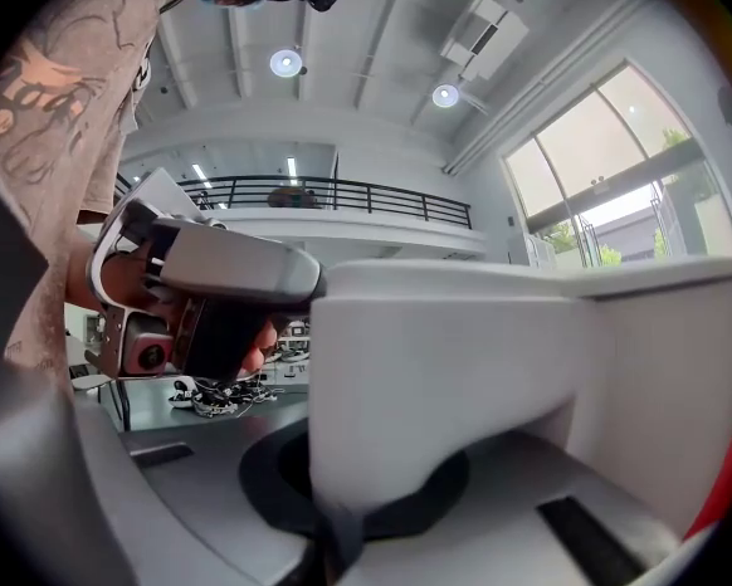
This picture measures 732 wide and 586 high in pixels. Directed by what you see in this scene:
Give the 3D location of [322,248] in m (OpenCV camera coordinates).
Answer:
(-0.750, -0.776, 3.191)

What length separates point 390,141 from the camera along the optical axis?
335.4cm

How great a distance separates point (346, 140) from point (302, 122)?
1019 millimetres

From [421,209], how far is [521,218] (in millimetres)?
1769

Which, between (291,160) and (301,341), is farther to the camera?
(291,160)

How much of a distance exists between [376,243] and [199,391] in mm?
2980

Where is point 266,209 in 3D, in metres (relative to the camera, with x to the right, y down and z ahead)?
(-1.481, -1.249, 2.494)

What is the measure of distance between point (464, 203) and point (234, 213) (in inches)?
169.07

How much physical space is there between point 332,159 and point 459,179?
299.1 centimetres

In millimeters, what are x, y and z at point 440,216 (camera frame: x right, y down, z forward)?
(1451, -1478, 3408)

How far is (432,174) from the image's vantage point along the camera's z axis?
351.7cm

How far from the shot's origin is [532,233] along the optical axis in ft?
8.366

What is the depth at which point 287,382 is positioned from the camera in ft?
7.270

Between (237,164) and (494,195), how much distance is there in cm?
621.1

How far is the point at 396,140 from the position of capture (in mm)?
3382

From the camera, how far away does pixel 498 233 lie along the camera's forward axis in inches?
115.85

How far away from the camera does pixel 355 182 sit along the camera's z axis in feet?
9.892

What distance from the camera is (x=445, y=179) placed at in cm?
357.9

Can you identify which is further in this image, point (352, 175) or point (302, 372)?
point (352, 175)

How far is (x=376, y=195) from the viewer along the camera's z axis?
10.270ft

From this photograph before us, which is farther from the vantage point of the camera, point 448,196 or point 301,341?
point 448,196
